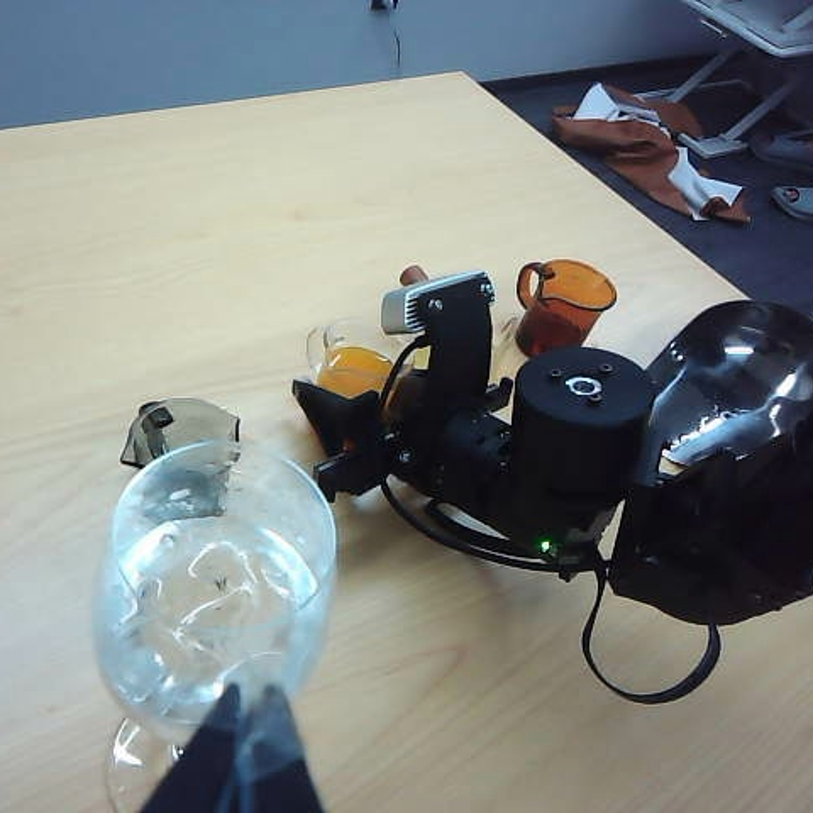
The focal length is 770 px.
### So is the goblet at (209,593) left of the fingers, or right of them?
left

### Tell me whether the jaws would still fall short of the goblet at (209,593) once pushed 15cm along their axis. Write 1 for yes and 0 for no.
0

